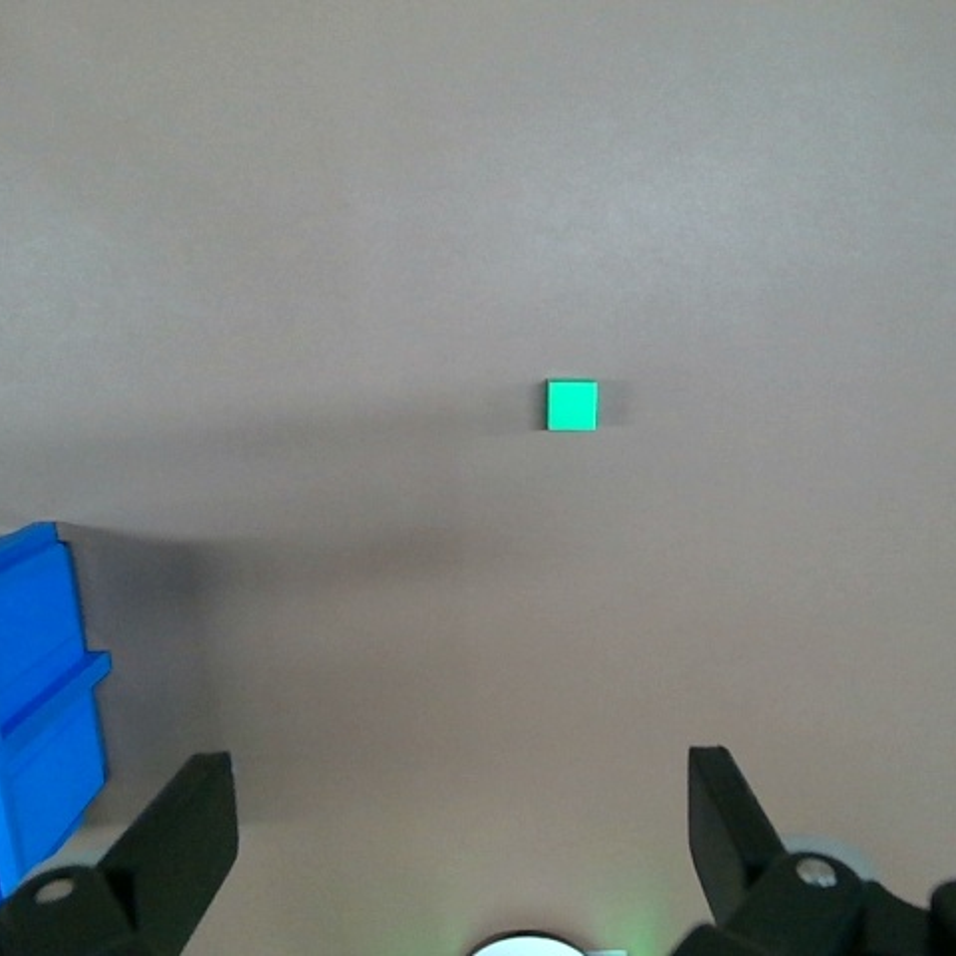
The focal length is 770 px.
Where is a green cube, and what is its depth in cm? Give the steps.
Location: (570, 405)
Edge pixels: (546, 405), (598, 405)
Apparent size = 598 - 546 = 52 px
Actual size ~ 3.7 cm
Distance = focal length * actual size / apparent size = 770 * 3.7 / 52 = 54.8 cm
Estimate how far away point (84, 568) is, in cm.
64.0
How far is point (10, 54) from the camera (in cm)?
54.7
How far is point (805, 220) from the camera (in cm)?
56.0
